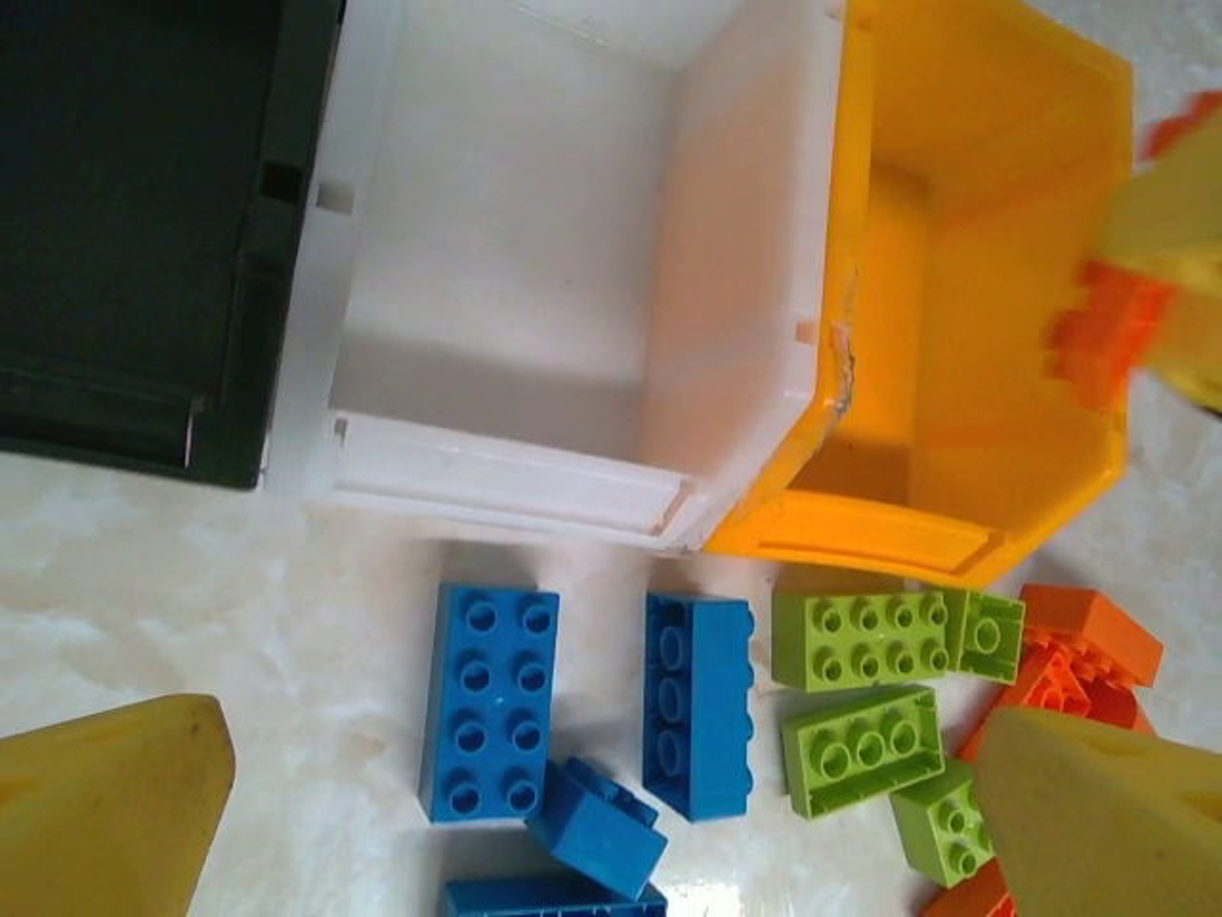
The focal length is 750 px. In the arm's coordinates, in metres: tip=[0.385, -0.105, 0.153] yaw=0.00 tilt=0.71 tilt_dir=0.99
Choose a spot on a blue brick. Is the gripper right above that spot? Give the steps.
Blue brick: pixel (493, 639)
Spot straight below the gripper: (402, 633)
Gap right in the picture ≈ 0.022 m
Gap up in the picture ≈ 0.000 m
Picture right, in the arm's axes = (cos(yaw), sin(yaw)) = (cos(0.00), sin(0.00)) = (1.000, 0.000)
Picture up, in the arm's axes = (-sin(yaw), cos(yaw)) = (0.000, 1.000)
Move = gap right * picture right + gap up * picture up = 0.022 * (1.000, 0.000) + 0.000 * (0.000, 1.000) = (0.022, 0.000) m
New position = tip + move = (0.385, -0.105) + (0.022, 0.000) = (0.407, -0.105) m
Length of the move = sqrt(0.022^2 + 0.000^2) = 0.022 m
Lined up (within 0.02 m)? 0.022 >= 0.02, so no
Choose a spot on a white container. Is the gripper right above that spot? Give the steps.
White container: pixel (558, 285)
Spot straight below the gripper: (402, 633)
Gap right in the picture ≈ 0.045 m
Gap up in the picture ≈ 0.110 m
Picture right, in the arm's axes = (cos(yaw), sin(yaw)) = (cos(0.00), sin(0.00)) = (1.000, 0.000)
Picture up, in the arm's axes = (-sin(yaw), cos(yaw)) = (0.000, 1.000)
Move = gap right * picture right + gap up * picture up = 0.045 * (1.000, 0.000) + 0.110 * (0.000, 1.000) = (0.045, 0.110) m
New position = tip + move = (0.385, -0.105) + (0.045, 0.110) = (0.430, 0.005) m
Length of the move = sqrt(0.045^2 + 0.110^2) = 0.119 m
Lined up (within 0.02 m)? 0.119 >= 0.02, so no
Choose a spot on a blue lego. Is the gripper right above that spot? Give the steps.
Blue lego: pixel (592, 822)
Spot straight below the gripper: (402, 633)
Gap right in the picture ≈ 0.047 m
Gap up in the picture ≈ -0.049 m
Picture right, in the arm's axes = (cos(yaw), sin(yaw)) = (cos(0.00), sin(0.00)) = (1.000, 0.000)
Picture up, in the arm's axes = (-sin(yaw), cos(yaw)) = (0.000, 1.000)
Move = gap right * picture right + gap up * picture up = 0.047 * (1.000, 0.000) + (-0.049) * (0.000, 1.000) = (0.047, -0.049) m
New position = tip + move = (0.385, -0.105) + (0.047, -0.049) = (0.432, -0.154) m
Length of the move = sqrt(0.047^2 + (-0.049)^2) = 0.068 m
Lined up (within 0.02 m)? 0.068 >= 0.02, so no
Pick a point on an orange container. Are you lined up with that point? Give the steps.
Orange container: pixel (982, 153)
Spot straight below the gripper: (402, 633)
Gap right in the picture ≈ 0.203 m
Gap up in the picture ≈ 0.175 m
Picture right, in the arm's axes = (cos(yaw), sin(yaw)) = (cos(0.00), sin(0.00)) = (1.000, 0.000)
Picture up, in the arm's axes = (-sin(yaw), cos(yaw)) = (0.000, 1.000)
Move = gap right * picture right + gap up * picture up = 0.203 * (1.000, 0.000) + 0.175 * (0.000, 1.000) = (0.203, 0.175) m
New position = tip + move = (0.385, -0.105) + (0.203, 0.175) = (0.588, 0.070) m
Length of the move = sqrt(0.203^2 + 0.175^2) = 0.268 m
Lined up (within 0.02 m)? 0.268 >= 0.02, so no
